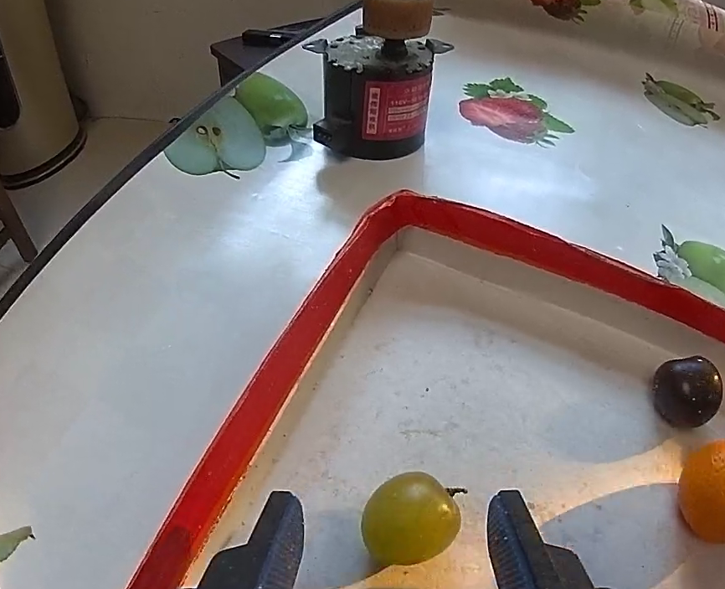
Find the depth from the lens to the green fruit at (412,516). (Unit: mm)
126 millimetres.
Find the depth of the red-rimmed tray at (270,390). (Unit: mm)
151 millimetres.
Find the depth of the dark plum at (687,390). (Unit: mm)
156 millimetres.
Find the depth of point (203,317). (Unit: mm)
198 millimetres.
